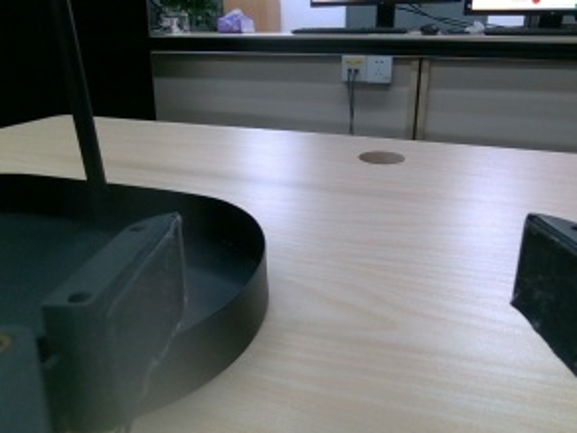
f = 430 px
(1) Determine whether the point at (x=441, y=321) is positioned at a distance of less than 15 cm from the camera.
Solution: no
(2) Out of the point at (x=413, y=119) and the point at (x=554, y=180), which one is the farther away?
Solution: the point at (x=413, y=119)
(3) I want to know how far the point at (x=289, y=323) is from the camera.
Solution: about 21.4 cm
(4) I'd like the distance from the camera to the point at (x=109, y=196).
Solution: about 30.0 cm
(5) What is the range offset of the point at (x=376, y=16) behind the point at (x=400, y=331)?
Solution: about 150.8 cm
